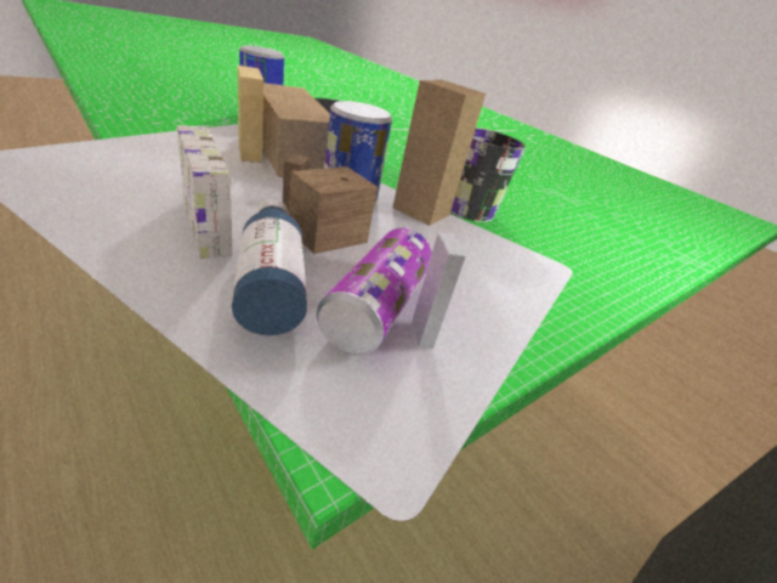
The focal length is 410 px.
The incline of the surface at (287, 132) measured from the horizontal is 90°.
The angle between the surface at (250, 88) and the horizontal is 90°.
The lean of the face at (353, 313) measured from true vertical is 0°.
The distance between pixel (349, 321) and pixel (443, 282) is 7.3cm.
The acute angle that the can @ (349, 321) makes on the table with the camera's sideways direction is 68°.
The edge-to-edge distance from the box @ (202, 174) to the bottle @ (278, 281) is 1.0cm.
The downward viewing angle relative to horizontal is 35°.
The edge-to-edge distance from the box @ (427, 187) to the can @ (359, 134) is 2.2cm.
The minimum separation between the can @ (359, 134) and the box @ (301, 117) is 2.2cm.
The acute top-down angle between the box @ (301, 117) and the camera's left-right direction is 66°.
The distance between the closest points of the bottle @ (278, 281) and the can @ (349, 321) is 0.7cm.
